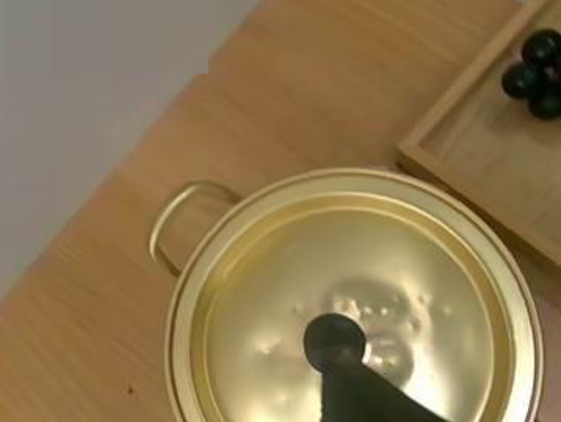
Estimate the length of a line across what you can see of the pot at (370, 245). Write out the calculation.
True size ≈ 17.0 cm
Edge pixels: (168, 386), (531, 298)
Size in the image = √((531 - 168)² + (386 - 298)²) = 374 px
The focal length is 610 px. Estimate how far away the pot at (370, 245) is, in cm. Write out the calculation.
Distance = focal length × true size / size in the image = 610 × 17.0 / 374 = 27.7 cm
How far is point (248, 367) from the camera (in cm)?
29.2
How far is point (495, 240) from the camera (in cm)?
27.1
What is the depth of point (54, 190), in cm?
39.1
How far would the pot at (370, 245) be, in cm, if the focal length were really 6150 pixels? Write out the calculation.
Distance = focal length × true size / size in the image = 6150 × 17.0 / 374 = 279.5 cm
